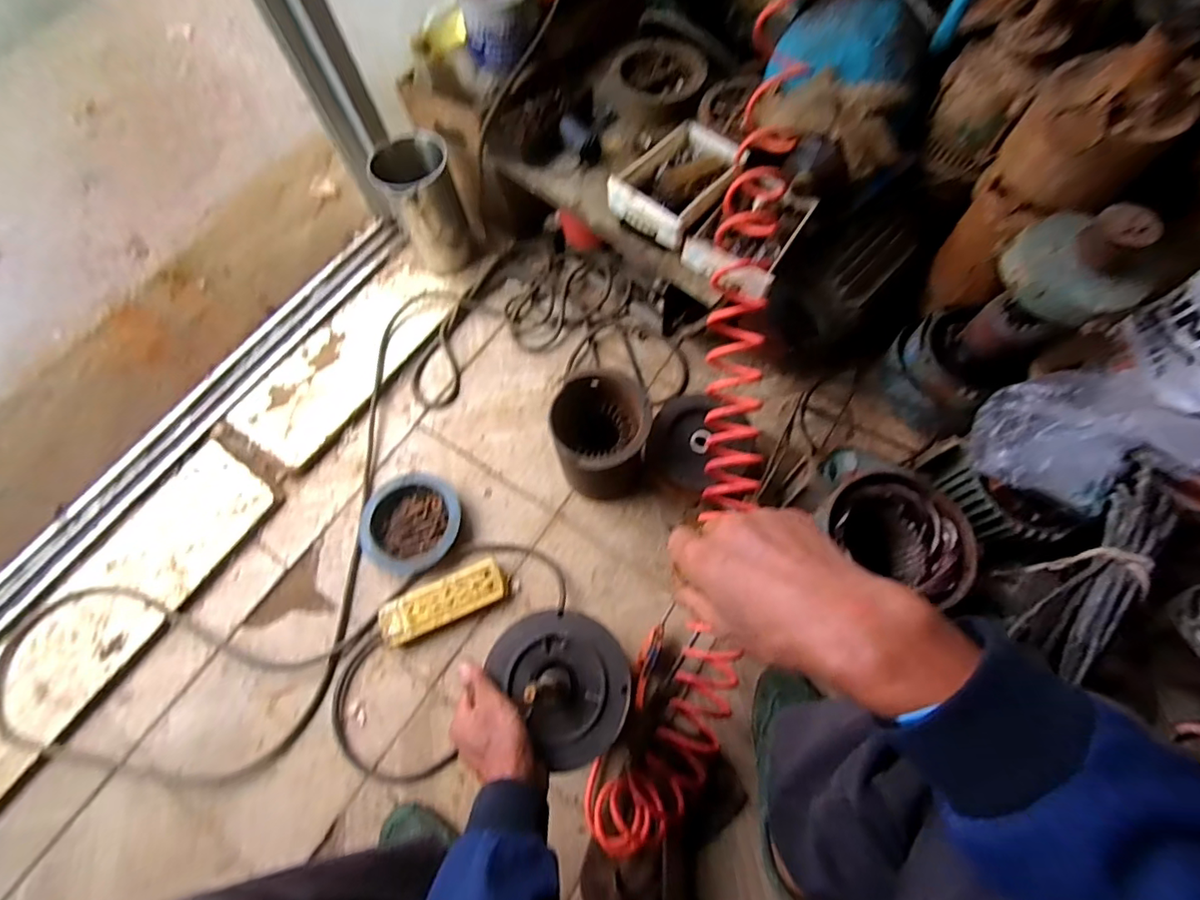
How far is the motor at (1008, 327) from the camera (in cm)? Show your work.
Edge pixels: (888, 402), (1154, 212)
Real size ≈ 41.9 cm
Size in the image = sqrt((1154 - 888)^2 + (402 - 212)^2) = 327 px
Focal length ≈ 520 px
Distance from the camera = focal length * real size / size in the image = 520 * 41.9 / 327 = 66.6 cm
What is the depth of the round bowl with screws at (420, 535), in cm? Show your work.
Edge pixels: (409, 472), (409, 577)
Real size ≈ 16.4 cm
Size in the image = 577 - 472 = 105 px
Distance from the camera = focal length * real size / size in the image = 520 * 16.4 / 105 = 81.2 cm
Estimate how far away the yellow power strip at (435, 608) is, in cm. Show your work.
Edge pixels: (380, 630), (505, 573)
Real size ≈ 20.4 cm
Size in the image = sqrt((505 - 380)^2 + (630 - 573)^2) = 137 px
Distance from the camera = focal length * real size / size in the image = 520 * 20.4 / 137 = 77.4 cm
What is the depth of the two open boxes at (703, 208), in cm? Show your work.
Edge pixels: (611, 174), (771, 284)
Real size ≈ 26.9 cm
Size in the image = sqrt((771 - 611)^2 + (284 - 174)^2) = 194 px
Distance from the camera = focal length * real size / size in the image = 520 * 26.9 / 194 = 72.1 cm
